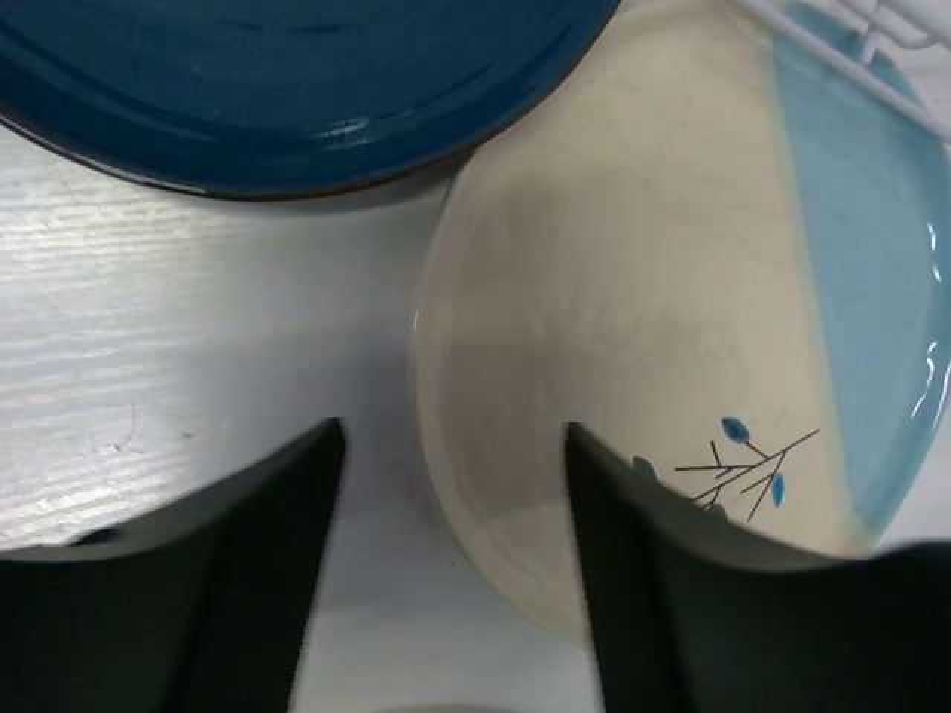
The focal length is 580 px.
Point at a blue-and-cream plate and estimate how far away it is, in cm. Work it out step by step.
Position in the image: (688, 263)
Edge pixels: (510, 596), (849, 83)
Size in pixels = sqrt((849 - 510)^2 + (596 - 83)^2) = 615 px
Actual size: about 19.9 cm
Depth = focal length * actual size / size in pixels = 580 * 19.9 / 615 = 18.8 cm
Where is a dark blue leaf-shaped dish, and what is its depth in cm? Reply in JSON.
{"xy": [216, 97], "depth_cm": 11.4}
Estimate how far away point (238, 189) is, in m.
0.113
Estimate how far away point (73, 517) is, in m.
0.141
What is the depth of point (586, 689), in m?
0.202
